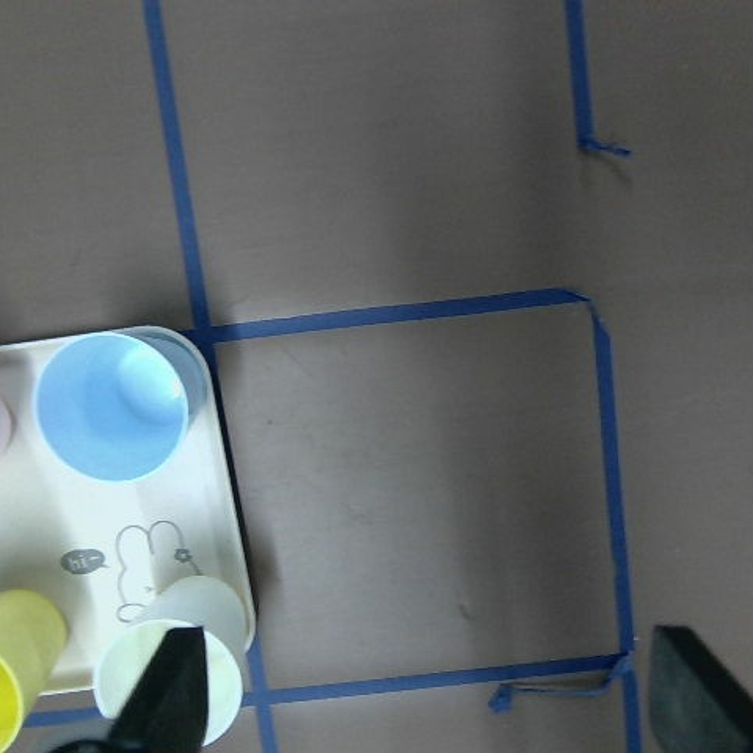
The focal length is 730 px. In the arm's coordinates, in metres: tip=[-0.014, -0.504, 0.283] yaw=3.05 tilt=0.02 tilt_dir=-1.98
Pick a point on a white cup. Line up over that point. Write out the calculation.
White cup: pixel (198, 600)
Going straight down, the gripper lands at: (399, 430)
Offset right in the image ≈ -0.117 m
Offset up in the image ≈ -0.089 m
Image right, in the arm's axes = (cos(yaw), sin(yaw)) = (cos(3.05), sin(3.05)) = (-0.996, 0.091)
Image up, in the arm's axes = (-sin(yaw), cos(yaw)) = (-0.091, -0.996)
Move = offset right × image right + offset up × image up = -0.117 × (-0.996, 0.091) + (-0.089) × (-0.091, -0.996) = (0.125, 0.078) m
Goal = tip + move = (-0.014, -0.504) + (0.125, 0.078) = (0.111, -0.426) m
Distance to move = √(0.125² + 0.078²) = 0.147 m
Lined up before moving (within 0.02 m)? 0.147 ≥ 0.02, so no
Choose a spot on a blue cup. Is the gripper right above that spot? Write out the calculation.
Blue cup: pixel (118, 399)
Going straight down, the gripper lands at: (399, 430)
Offset right in the image ≈ -0.171 m
Offset up in the image ≈ 0.022 m
Image right, in the arm's axes = (cos(yaw), sin(yaw)) = (cos(3.05), sin(3.05)) = (-0.996, 0.091)
Image up, in the arm's axes = (-sin(yaw), cos(yaw)) = (-0.091, -0.996)
Move = offset right × image right + offset up × image up = -0.171 × (-0.996, 0.091) + 0.022 × (-0.091, -0.996) = (0.168, -0.037) m
Goal = tip + move = (-0.014, -0.504) + (0.168, -0.037) = (0.154, -0.541) m
Distance to move = √(0.168² + (-0.037)²) = 0.172 m
Lined up (within 0.02 m)? 0.172 ≥ 0.02, so no
